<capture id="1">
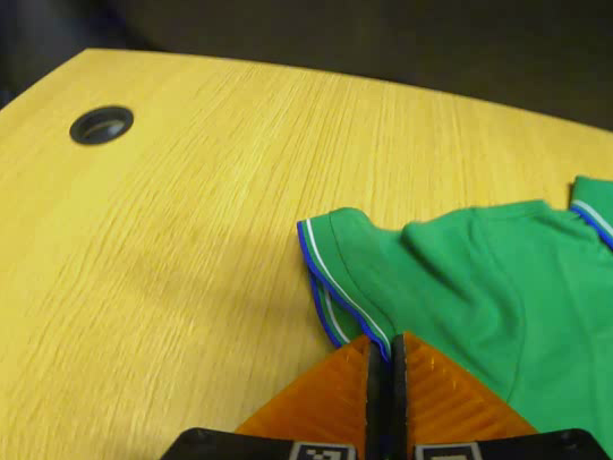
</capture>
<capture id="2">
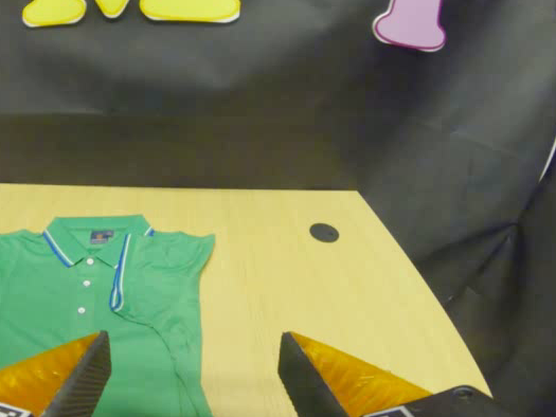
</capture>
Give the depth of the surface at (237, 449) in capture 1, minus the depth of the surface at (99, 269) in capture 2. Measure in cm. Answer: -34.9 cm
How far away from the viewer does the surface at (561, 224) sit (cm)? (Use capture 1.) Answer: 17.7 cm
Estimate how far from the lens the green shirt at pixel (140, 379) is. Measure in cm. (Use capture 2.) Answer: 30.1 cm
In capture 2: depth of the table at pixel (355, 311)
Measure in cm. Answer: 46.2 cm
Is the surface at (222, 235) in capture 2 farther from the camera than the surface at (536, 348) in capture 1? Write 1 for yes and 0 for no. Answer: 1
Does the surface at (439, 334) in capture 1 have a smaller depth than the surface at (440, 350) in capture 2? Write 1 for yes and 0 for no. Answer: 1
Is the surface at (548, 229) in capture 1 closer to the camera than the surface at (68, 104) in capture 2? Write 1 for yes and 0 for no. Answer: 1
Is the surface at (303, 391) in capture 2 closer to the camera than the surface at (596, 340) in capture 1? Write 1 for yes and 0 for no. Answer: 1
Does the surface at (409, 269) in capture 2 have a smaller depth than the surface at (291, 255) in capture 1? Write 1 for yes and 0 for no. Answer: 0
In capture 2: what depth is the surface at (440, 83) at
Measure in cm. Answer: 54.5 cm
